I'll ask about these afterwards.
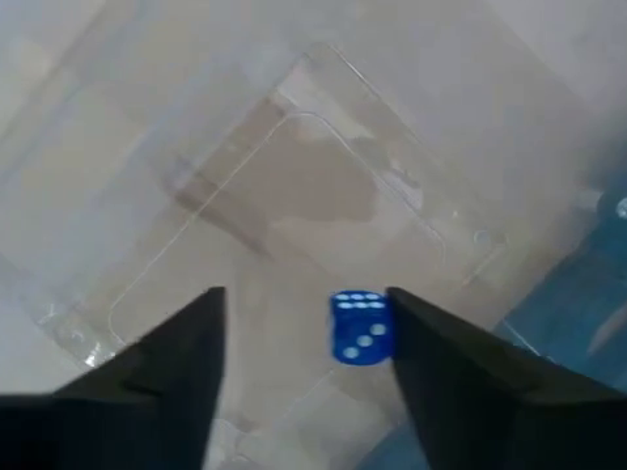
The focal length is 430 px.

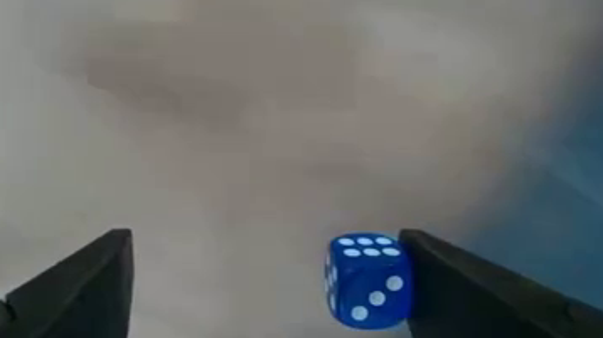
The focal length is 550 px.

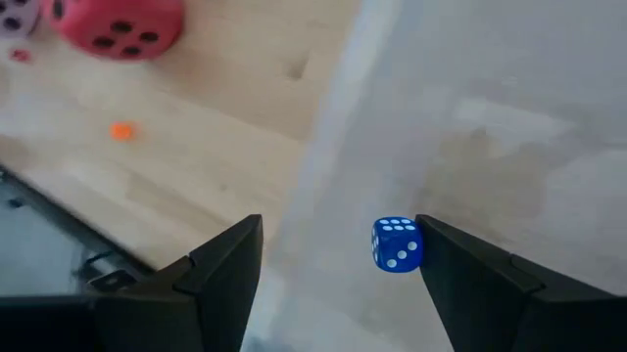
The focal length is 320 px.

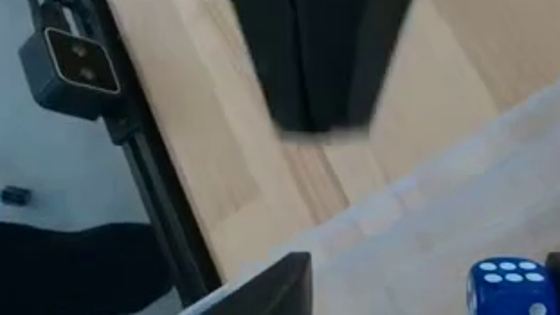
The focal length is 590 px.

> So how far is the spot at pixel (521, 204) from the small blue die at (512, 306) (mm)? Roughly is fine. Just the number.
190
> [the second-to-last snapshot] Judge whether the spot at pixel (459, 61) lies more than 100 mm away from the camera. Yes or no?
Yes.
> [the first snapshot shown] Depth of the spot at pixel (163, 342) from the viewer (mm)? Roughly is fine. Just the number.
73
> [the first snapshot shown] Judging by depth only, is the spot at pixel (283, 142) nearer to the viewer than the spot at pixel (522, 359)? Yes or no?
No.
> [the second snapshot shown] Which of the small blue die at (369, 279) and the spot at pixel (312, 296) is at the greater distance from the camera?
spot at pixel (312, 296)
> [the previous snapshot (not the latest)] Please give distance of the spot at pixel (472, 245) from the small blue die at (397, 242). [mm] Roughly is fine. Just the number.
23
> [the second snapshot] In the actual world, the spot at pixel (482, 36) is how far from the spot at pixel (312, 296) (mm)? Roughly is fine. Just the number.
124
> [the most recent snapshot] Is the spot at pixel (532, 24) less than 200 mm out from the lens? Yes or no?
No.
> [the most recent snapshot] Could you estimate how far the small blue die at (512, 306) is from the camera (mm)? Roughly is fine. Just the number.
95
